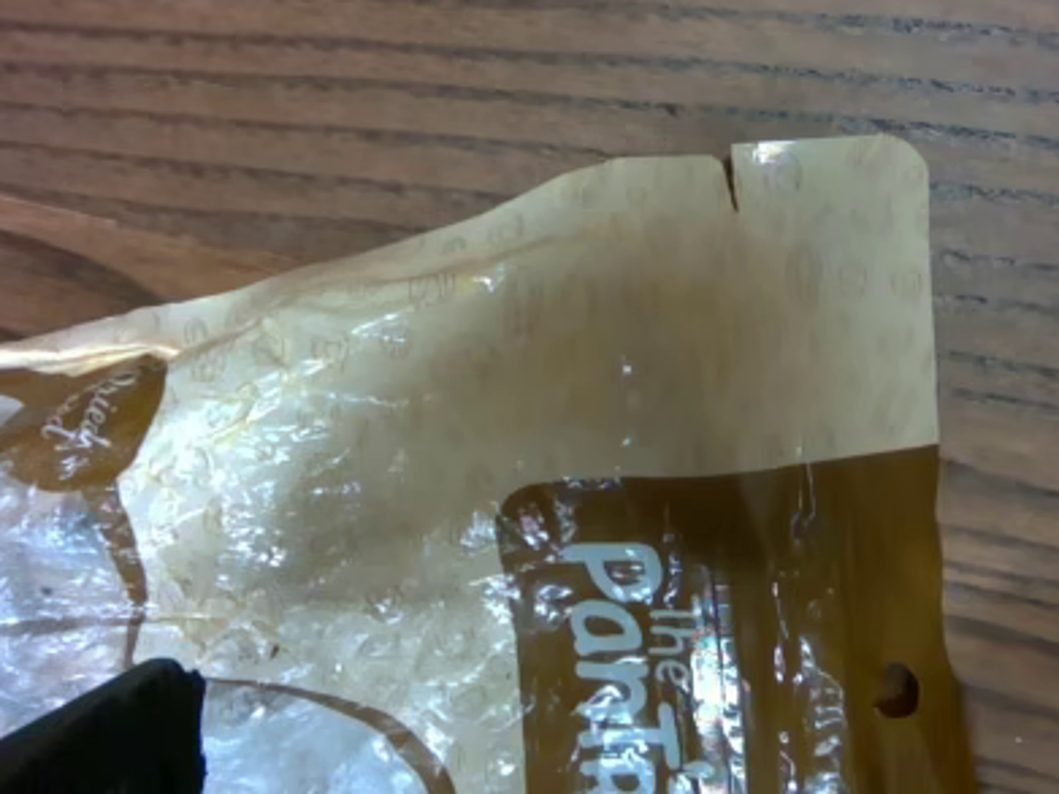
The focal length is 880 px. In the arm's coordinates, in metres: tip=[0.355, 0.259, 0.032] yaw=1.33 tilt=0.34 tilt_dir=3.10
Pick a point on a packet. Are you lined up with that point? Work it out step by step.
Packet: pixel (486, 483)
Going straight down, the gripper lands at: (673, 629)
Offset right in the image ≈ -0.024 m
Offset up in the image ≈ 0.020 m
Image right, in the arm's axes = (cos(yaw), sin(yaw)) = (cos(1.33), sin(1.33)) = (0.238, 0.971)
Image up, in the arm's axes = (-sin(yaw), cos(yaw)) = (-0.971, 0.238)
Move = offset right * image right + offset up * image up = -0.024 * (0.238, 0.971) + 0.020 * (-0.971, 0.238) = (-0.025, -0.019) m
New position = tip + move = (0.355, 0.259) + (-0.025, -0.019) = (0.330, 0.240) m
Length of the move = sqrt((-0.025)^2 + (-0.019)^2) = 0.031 m
Lined up (within 0.02 m)? 0.031 >= 0.02, so no
